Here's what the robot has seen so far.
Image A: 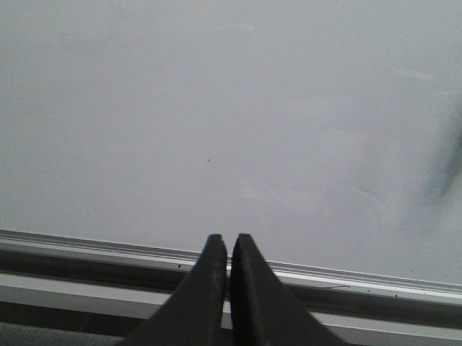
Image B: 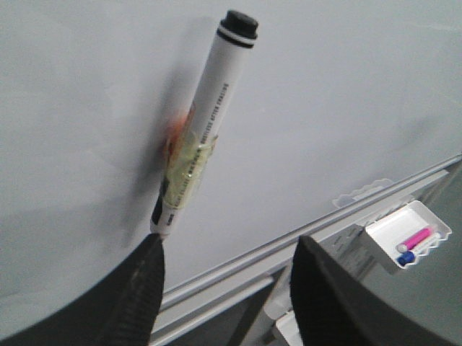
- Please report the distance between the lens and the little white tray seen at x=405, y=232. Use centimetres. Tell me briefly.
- The little white tray seen at x=405, y=232 sits about 64.7 centimetres away.
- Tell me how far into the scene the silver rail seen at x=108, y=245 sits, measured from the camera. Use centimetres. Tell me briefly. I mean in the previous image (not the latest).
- The depth is 30.3 centimetres.
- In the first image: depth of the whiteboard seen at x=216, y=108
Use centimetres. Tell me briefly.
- I'd estimate 26.4 centimetres.
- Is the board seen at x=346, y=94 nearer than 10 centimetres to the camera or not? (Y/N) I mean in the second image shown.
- N
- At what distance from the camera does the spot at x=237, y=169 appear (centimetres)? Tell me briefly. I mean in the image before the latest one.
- About 28.0 centimetres.
